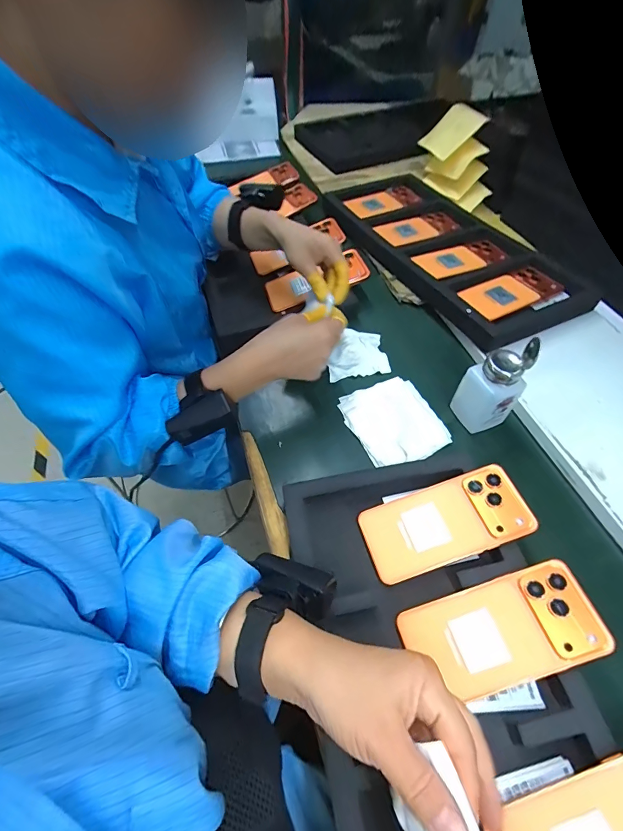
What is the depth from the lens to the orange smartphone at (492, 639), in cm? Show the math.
Edge pixels: (404, 647), (579, 584)
True size parallel to the image plane ≈ 16.1 cm
Apparent size = √((579 − 404)² + (647 − 584)²) = 186 px
Focal length ≈ 370 px
Depth = focal length × true size ÷ apparent size = 370 × 16.1 ÷ 186 = 32.0 cm
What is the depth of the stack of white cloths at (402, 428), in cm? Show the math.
Edge pixels: (370, 386), (421, 460)
True size parallel to the image plane ≈ 11.6 cm
Apparent size = √((421 − 370)² + (460 − 386)²) = 90 px
Depth = focal length × true size ÷ apparent size = 370 × 11.6 ÷ 90 = 47.7 cm
